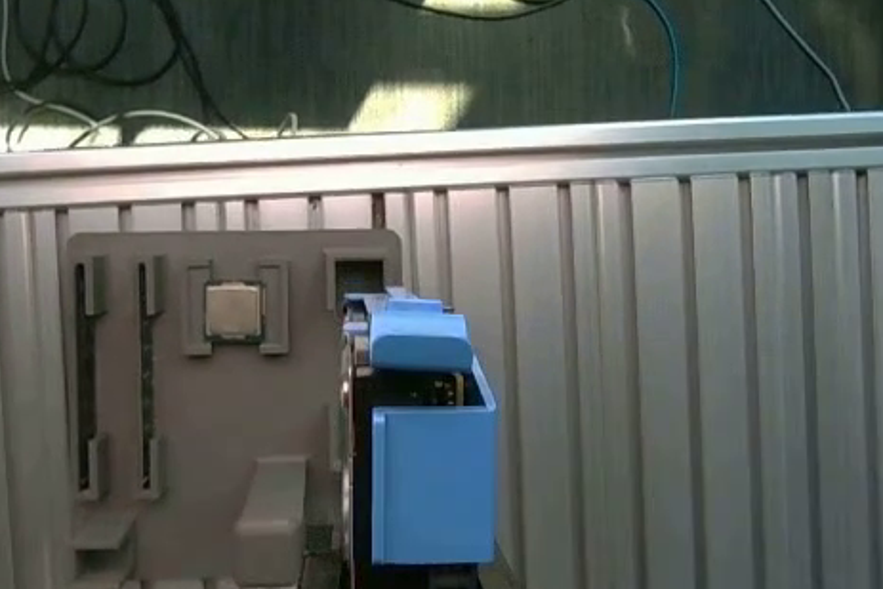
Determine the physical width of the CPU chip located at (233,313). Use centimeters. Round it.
3 centimeters.
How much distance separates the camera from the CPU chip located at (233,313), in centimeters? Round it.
46 centimeters.
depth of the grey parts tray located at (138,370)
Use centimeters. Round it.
45 centimeters.
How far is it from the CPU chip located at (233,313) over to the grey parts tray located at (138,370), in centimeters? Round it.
7 centimeters.
